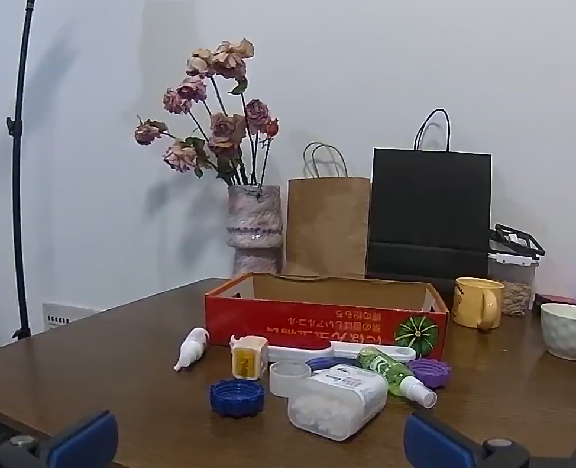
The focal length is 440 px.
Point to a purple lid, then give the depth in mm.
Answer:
[430, 373], 454 mm

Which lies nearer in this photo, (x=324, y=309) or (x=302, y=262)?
(x=324, y=309)

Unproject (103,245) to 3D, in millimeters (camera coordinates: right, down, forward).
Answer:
(-587, 24, 1328)

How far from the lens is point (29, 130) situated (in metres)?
1.442

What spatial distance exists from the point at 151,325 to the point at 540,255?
759 mm

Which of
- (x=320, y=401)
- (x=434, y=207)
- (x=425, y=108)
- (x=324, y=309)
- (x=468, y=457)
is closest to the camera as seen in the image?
(x=468, y=457)

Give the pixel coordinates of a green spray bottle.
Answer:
[395, 375]

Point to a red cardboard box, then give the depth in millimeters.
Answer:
(324, 325), 559 millimeters

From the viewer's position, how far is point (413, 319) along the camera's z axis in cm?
53.7

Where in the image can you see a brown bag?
[328, 227]

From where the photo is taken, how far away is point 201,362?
0.529m

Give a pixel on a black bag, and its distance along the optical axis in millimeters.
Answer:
(430, 212), 868 millimeters

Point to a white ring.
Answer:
(290, 378)

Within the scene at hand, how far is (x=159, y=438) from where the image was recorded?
1.116 feet

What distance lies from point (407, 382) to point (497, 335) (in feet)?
1.135

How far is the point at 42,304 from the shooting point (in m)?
1.469

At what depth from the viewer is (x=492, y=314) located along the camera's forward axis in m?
0.668

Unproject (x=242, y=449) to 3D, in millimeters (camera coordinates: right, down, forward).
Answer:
(-37, 177, 330)

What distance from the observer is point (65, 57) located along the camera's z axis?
136.0 centimetres

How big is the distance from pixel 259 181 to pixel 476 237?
54.9 centimetres

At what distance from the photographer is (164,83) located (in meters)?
1.210

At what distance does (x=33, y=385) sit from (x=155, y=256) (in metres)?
0.842

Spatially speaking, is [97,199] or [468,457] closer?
[468,457]
